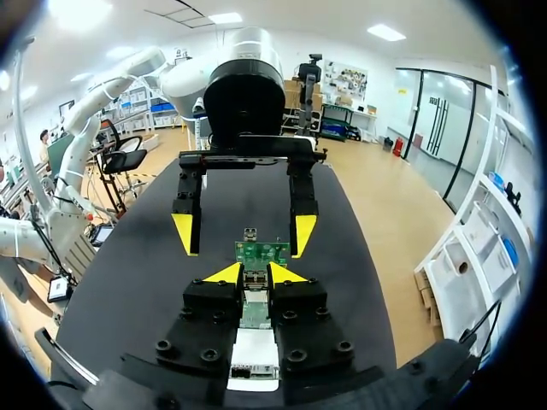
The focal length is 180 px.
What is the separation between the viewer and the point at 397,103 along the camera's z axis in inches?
120.48

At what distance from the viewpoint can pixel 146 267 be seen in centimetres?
31.1

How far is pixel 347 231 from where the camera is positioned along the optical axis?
0.420 metres

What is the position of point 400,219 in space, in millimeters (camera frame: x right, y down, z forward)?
(1521, 223, 1566)

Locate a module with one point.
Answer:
(255,295)

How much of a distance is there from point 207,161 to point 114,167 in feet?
5.553

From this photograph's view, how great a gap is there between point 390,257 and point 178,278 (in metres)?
1.571

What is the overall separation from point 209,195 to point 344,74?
4314mm

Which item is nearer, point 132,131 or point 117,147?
point 117,147

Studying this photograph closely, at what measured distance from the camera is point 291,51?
9.495 feet

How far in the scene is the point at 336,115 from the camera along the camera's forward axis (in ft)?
11.795

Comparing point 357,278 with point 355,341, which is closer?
point 355,341

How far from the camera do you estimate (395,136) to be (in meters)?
3.388

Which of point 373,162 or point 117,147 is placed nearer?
point 117,147

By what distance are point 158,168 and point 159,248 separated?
7.588 ft

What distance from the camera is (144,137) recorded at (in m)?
2.857

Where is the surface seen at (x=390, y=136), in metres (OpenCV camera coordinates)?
(3.252, -1.626, 3.565)

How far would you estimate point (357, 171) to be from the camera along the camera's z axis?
2388mm
